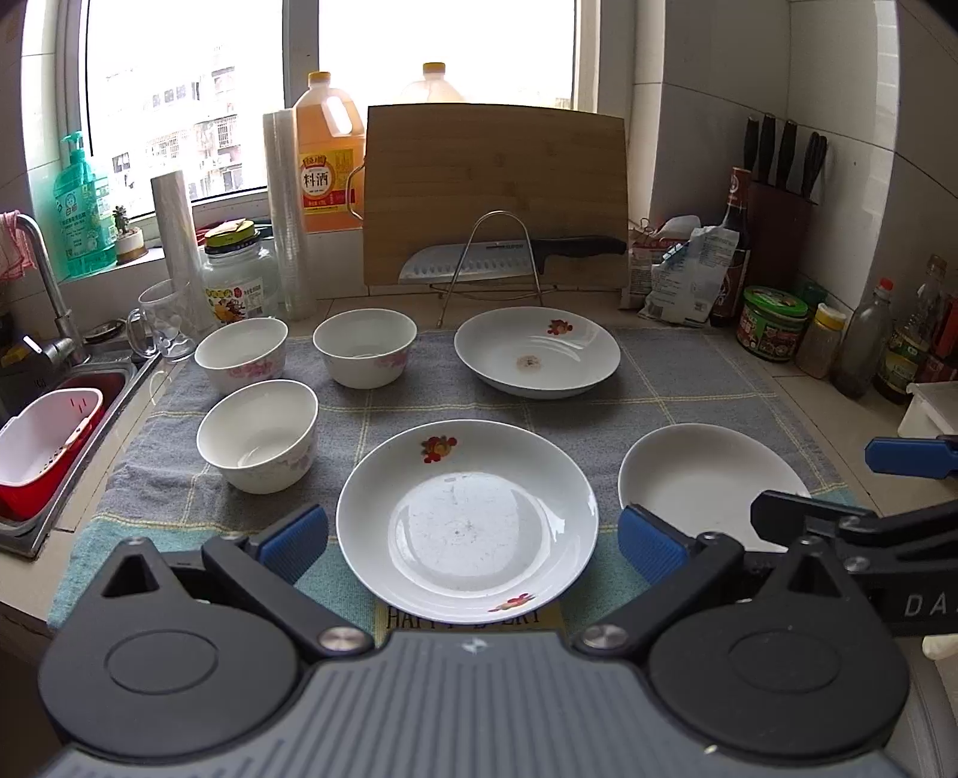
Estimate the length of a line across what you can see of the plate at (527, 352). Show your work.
Real size ≈ 17.7 cm
Opposite edges: (457, 352), (620, 352)
Apparent size = 620 − 457 = 163 px
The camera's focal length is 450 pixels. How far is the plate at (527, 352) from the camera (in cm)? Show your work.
Distance from the camera = focal length × real size / apparent size = 450 × 17.7 / 163 = 48.9 cm
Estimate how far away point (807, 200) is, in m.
0.472
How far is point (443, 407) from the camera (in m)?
0.434
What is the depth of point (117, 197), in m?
0.564
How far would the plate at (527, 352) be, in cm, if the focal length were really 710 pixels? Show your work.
Distance from the camera = focal length × real size / apparent size = 710 × 17.7 / 163 = 77.1 cm
